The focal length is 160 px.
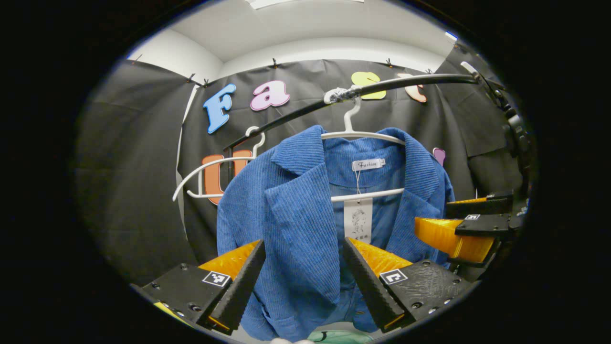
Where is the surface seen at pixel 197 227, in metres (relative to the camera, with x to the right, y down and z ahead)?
(-0.590, 0.327, 0.637)

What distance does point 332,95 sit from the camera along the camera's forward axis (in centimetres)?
20.2

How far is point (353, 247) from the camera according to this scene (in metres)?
0.117

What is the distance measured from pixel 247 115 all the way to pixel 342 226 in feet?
2.389

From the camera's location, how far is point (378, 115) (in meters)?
0.625

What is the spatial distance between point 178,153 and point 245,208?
2.693 ft

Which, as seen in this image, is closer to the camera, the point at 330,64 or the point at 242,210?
the point at 242,210

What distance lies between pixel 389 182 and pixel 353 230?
0.317ft

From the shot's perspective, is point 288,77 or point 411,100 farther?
point 288,77

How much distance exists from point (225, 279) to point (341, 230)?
0.181 metres

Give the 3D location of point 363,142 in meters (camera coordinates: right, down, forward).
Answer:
(0.092, -0.059, 0.226)

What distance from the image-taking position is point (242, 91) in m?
0.706

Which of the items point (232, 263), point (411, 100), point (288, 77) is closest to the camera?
point (232, 263)

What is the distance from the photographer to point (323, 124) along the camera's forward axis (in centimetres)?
64.6

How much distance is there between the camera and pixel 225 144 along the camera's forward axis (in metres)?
0.684

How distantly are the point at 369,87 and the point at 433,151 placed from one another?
0.611m

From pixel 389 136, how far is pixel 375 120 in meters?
0.529

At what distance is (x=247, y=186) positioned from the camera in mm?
178

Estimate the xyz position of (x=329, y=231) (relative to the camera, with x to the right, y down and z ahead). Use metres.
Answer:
(0.026, 0.069, 0.151)

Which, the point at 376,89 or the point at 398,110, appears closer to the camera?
the point at 376,89

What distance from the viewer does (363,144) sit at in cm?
22.4

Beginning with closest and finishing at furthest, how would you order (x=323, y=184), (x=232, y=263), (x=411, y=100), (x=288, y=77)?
1. (x=232, y=263)
2. (x=323, y=184)
3. (x=411, y=100)
4. (x=288, y=77)

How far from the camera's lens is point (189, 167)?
25.82 inches
